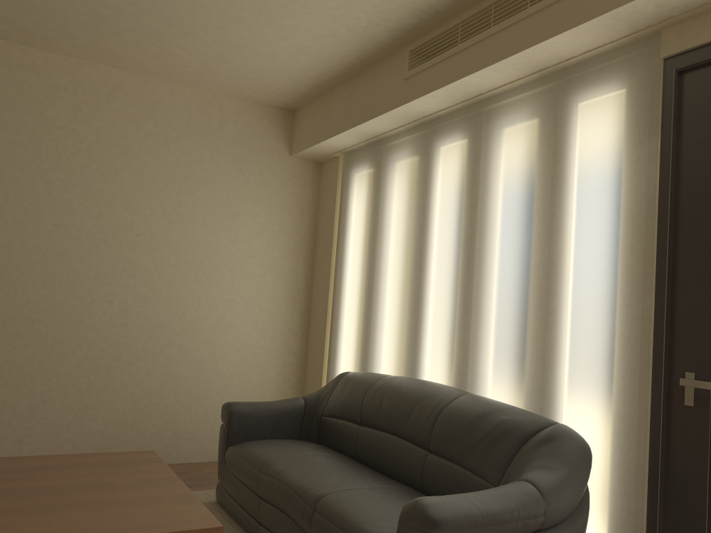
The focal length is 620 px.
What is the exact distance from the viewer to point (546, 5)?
2.86 metres

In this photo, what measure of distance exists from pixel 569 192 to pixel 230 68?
8.89ft

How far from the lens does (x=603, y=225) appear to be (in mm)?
2811

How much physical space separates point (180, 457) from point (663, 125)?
4074 millimetres

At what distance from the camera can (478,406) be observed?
296cm

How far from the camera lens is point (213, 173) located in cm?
504

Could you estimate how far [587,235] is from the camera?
2883 mm

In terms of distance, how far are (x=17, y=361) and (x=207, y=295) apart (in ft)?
4.66

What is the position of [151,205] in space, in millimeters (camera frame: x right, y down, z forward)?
(-1586, -478, 4792)

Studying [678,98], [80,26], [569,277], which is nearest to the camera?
[678,98]

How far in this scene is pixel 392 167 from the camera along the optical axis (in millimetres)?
4435

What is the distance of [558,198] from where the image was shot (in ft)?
10.0

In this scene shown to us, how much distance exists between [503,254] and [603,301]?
0.70 meters

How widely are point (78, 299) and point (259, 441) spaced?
1.80 metres

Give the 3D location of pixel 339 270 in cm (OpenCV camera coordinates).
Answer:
(-13, 3, 498)

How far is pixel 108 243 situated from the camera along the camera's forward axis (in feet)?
15.2

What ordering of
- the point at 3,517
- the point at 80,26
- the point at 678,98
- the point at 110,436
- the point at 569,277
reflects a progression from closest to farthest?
the point at 3,517 → the point at 678,98 → the point at 569,277 → the point at 80,26 → the point at 110,436

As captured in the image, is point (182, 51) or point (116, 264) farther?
point (116, 264)

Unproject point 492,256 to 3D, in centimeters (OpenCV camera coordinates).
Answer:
(76, -6, 343)

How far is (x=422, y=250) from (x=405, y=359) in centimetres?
73

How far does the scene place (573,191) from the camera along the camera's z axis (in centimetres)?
298

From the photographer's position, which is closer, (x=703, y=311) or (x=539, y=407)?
(x=703, y=311)

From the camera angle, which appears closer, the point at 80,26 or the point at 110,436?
the point at 80,26
